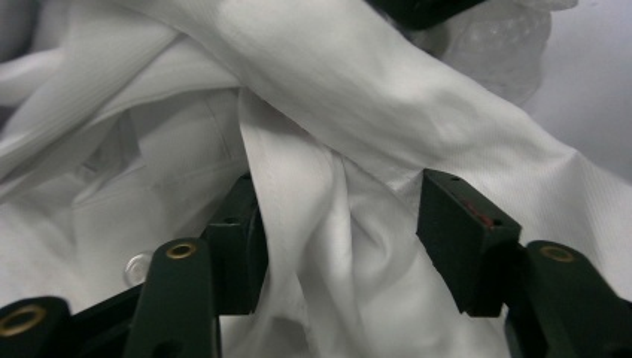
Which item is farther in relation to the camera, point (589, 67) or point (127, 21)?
point (589, 67)

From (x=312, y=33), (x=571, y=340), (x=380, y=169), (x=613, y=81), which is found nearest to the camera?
(x=571, y=340)

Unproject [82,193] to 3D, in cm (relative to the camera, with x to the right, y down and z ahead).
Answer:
(-6.9, 0.4, 9.5)

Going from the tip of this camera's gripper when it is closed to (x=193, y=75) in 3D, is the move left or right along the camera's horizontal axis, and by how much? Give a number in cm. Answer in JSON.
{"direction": "left", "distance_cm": 4.0}

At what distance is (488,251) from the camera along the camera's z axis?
62 millimetres

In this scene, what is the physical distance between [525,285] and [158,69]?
3.45 inches

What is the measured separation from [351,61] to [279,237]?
0.139ft

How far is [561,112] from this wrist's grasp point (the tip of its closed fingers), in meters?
0.115

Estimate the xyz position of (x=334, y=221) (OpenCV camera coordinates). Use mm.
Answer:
(5, 12, 88)

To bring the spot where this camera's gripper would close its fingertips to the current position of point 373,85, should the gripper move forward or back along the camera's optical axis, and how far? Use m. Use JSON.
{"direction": "back", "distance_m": 0.039}

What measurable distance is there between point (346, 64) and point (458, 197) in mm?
39

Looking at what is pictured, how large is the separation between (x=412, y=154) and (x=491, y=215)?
1.11 inches

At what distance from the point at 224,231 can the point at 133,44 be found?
0.046 m

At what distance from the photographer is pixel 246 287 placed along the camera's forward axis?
0.066 metres

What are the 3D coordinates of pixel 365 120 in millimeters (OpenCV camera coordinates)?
(13, -14, 80)

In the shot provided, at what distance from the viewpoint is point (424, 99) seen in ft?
0.254

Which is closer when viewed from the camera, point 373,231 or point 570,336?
point 570,336

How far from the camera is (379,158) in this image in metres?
0.091

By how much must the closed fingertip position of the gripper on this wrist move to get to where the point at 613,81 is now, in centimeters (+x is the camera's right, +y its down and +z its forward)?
(13.1, -5.3, 4.0)

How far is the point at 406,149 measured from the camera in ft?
0.287

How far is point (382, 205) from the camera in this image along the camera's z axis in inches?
3.90

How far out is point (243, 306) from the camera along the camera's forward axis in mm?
66

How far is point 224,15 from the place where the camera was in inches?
2.57

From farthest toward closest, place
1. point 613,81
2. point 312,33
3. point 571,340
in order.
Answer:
point 613,81, point 312,33, point 571,340

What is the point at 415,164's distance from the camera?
9.1 centimetres

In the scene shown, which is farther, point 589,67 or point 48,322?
point 589,67

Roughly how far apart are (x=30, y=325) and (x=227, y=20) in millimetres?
62
